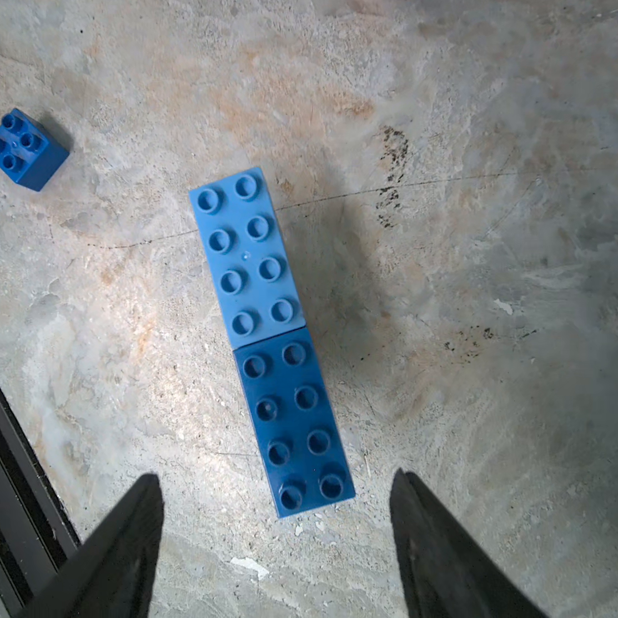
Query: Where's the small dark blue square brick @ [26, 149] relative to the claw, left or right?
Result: Left.
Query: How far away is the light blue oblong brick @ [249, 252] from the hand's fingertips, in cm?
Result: ~8.2 cm.
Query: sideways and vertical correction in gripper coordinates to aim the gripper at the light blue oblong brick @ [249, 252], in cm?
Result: 0.8 cm to the left; 3.1 cm up.
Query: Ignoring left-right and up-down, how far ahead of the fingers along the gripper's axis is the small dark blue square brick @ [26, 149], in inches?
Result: ~6.5 in.
